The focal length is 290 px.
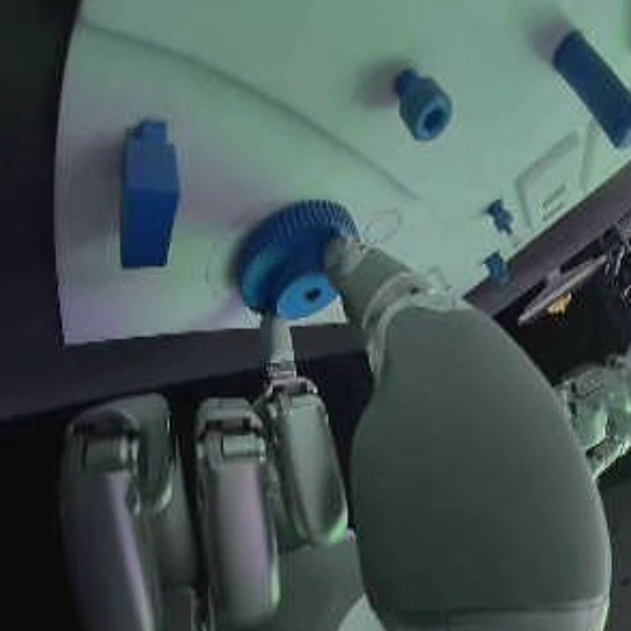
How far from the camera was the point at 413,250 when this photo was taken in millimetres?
191

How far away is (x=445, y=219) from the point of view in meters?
0.174

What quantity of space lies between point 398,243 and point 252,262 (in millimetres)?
97

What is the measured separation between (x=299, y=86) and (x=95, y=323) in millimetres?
117

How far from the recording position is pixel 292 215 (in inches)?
4.64

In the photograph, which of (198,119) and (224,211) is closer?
(198,119)

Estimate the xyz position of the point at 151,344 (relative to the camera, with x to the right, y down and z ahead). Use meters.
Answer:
(-0.096, 0.011, 0.155)

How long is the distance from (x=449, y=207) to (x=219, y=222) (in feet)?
0.427

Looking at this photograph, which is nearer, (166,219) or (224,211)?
(166,219)

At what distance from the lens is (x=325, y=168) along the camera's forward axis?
4.31 inches

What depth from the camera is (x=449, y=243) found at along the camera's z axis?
0.206 metres

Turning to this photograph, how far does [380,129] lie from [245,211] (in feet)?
0.181

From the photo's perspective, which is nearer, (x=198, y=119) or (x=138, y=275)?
(x=198, y=119)

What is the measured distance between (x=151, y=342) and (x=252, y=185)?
0.328 feet

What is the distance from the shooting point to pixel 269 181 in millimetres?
104

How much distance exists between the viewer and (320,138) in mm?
98

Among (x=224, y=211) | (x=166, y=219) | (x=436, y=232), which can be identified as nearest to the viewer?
(x=166, y=219)

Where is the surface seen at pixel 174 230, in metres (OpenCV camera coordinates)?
(-0.052, -0.026, 0.102)

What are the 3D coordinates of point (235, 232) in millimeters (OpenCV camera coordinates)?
(-33, -27, 117)

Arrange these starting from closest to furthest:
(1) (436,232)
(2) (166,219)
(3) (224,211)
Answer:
(2) (166,219)
(3) (224,211)
(1) (436,232)

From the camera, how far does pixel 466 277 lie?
294 millimetres

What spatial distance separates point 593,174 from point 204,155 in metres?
0.314

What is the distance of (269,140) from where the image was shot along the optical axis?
0.298 feet
